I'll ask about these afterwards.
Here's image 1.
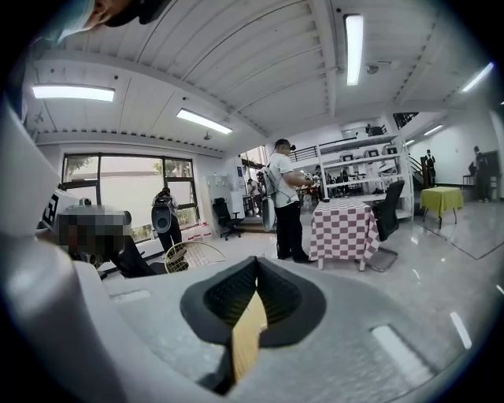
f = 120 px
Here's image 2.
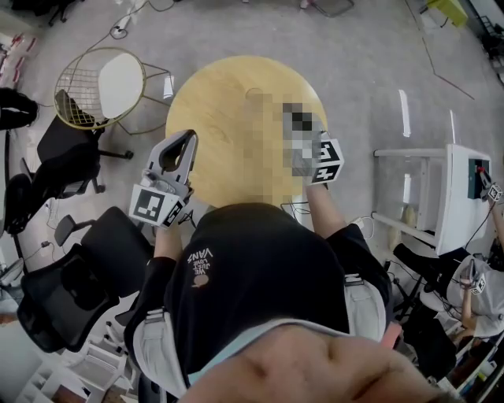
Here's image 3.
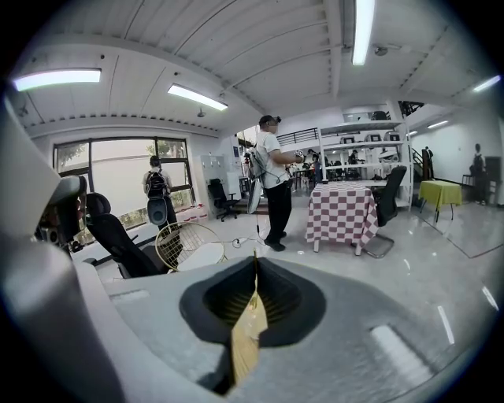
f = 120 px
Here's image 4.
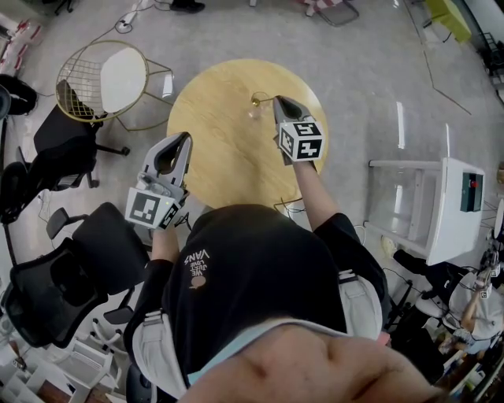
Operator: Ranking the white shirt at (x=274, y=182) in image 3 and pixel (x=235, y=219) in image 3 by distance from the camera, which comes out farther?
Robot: pixel (x=235, y=219) in image 3
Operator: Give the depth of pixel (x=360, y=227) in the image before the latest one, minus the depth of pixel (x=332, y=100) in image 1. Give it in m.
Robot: -0.81 metres
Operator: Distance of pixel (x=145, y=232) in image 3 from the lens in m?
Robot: 2.36 metres
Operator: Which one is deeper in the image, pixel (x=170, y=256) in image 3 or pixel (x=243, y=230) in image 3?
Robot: pixel (x=243, y=230) in image 3
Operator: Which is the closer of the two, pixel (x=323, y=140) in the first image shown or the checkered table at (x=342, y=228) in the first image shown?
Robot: the checkered table at (x=342, y=228) in the first image shown
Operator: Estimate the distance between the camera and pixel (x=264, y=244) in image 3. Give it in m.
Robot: 1.83 metres
